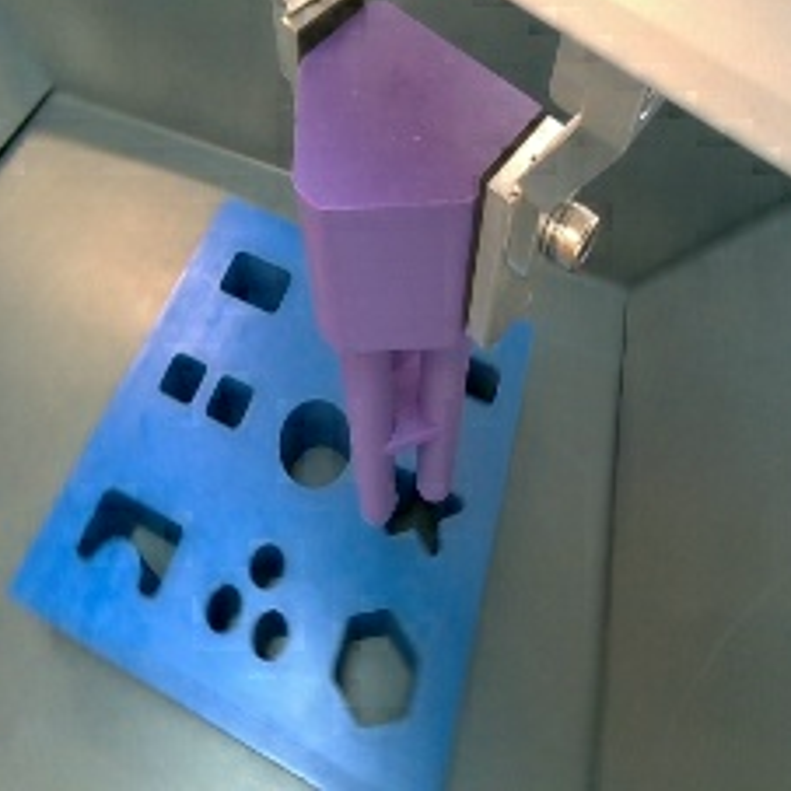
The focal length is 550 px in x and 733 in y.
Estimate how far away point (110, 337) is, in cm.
39.8
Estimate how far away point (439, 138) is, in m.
0.119
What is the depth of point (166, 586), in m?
0.279
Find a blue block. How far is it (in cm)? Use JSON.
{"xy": [201, 544], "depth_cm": 28.9}
